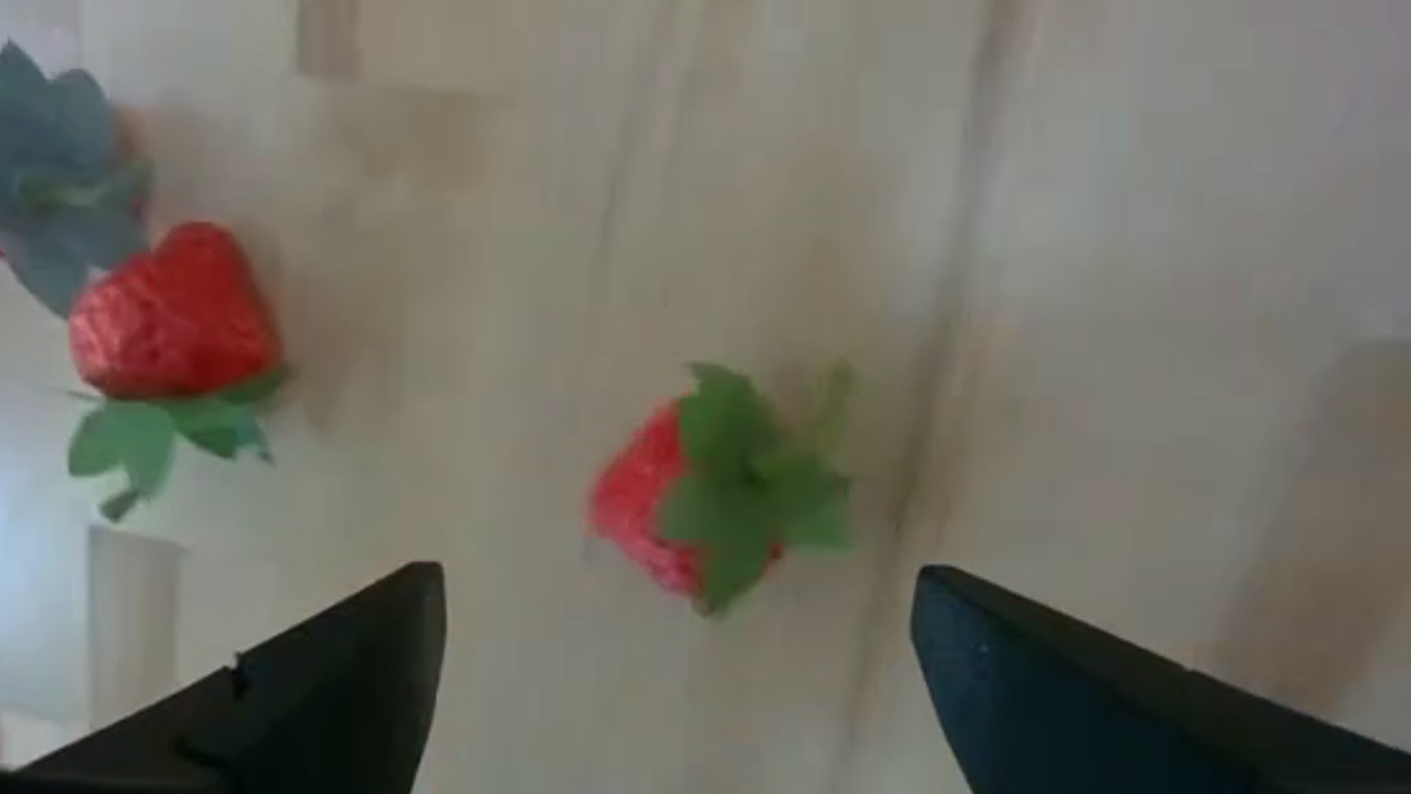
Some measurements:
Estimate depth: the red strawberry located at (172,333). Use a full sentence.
The red strawberry located at (172,333) appears at a camera distance of 14.7 centimetres.
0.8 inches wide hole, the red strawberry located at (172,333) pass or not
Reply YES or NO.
NO
